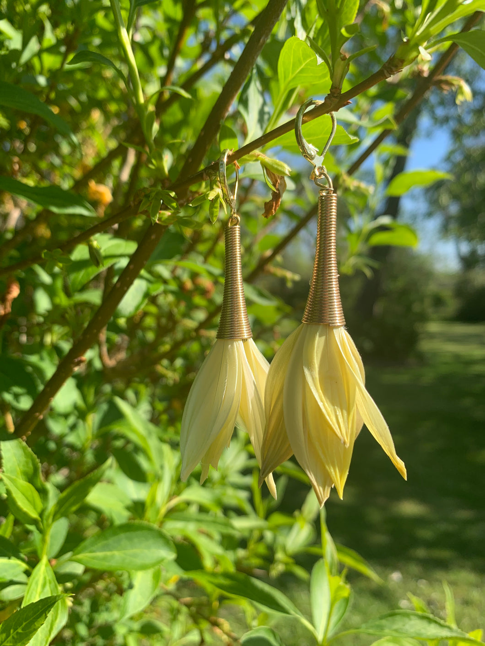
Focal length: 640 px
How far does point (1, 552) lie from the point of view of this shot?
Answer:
About 16.7cm.
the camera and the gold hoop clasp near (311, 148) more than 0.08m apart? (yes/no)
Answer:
yes
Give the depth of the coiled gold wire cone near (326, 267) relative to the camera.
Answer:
Roughly 14.2cm.
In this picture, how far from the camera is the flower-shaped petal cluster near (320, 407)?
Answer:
The flower-shaped petal cluster near (320, 407) sits about 13.3cm away.
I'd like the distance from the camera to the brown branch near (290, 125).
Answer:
Depth: 14.4cm.
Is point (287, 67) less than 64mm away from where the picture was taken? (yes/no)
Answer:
no
